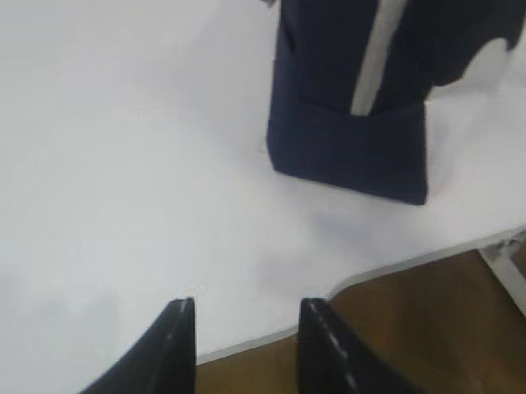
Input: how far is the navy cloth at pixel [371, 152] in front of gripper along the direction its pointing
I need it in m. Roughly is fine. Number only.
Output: 0.26
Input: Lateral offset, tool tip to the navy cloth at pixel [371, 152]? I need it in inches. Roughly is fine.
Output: right by 4
